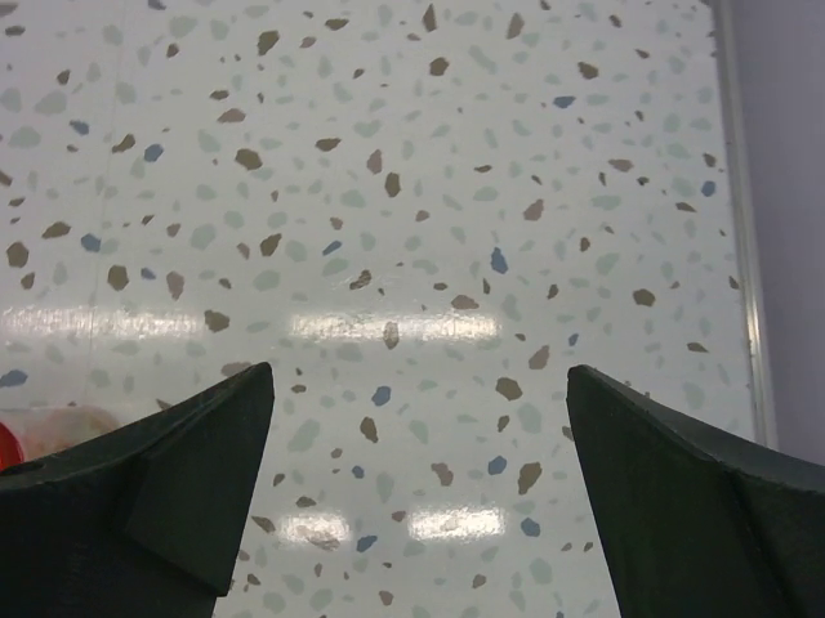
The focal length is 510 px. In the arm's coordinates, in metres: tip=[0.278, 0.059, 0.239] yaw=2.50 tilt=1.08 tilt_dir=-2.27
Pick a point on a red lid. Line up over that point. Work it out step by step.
Red lid: pixel (9, 447)
Going straight down, the gripper lands at: (389, 402)
Offset right in the image ≈ -0.185 m
Offset up in the image ≈ -0.026 m
Image right, in the arm's axes = (cos(yaw), sin(yaw)) = (cos(2.50), sin(2.50)) = (-0.801, 0.598)
Image up, in the arm's axes = (-sin(yaw), cos(yaw)) = (-0.598, -0.801)
Move = offset right · image right + offset up · image up = -0.185 · (-0.801, 0.598) + (-0.026) · (-0.598, -0.801) = (0.164, -0.090) m
New position = tip + move = (0.278, 0.059) + (0.164, -0.090) = (0.442, -0.031) m
Length of the move = √(0.164² + (-0.090)²) = 0.187 m
Lined up before the move (within 0.02 m)? 0.187 ≥ 0.02, so no
